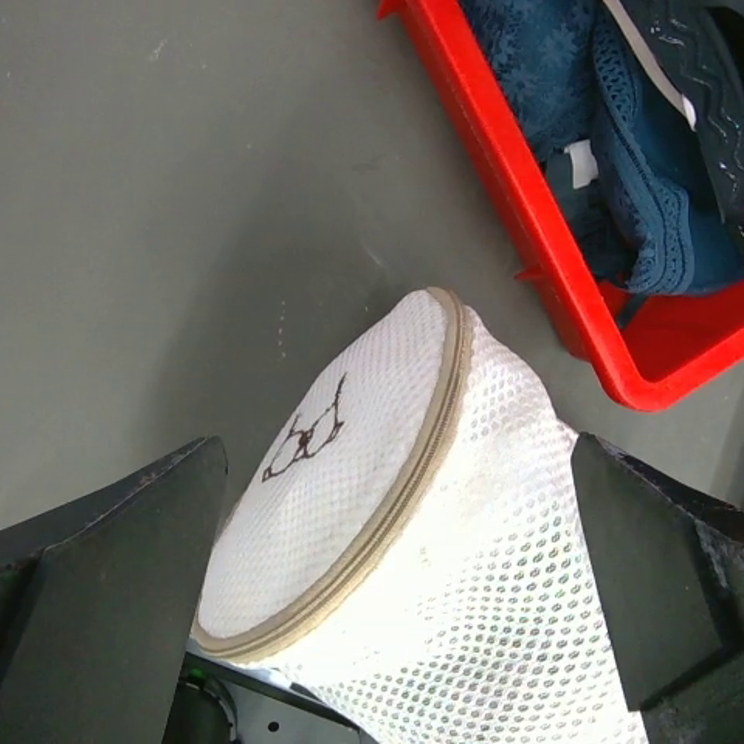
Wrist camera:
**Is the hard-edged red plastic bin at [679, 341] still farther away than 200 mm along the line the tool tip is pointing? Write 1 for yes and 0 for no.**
0

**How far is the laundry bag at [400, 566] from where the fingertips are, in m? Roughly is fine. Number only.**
0.05

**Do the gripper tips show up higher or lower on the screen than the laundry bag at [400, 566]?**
higher

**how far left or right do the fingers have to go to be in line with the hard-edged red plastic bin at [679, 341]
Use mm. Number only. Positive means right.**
+134

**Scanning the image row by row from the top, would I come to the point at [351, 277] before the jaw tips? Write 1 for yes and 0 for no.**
1

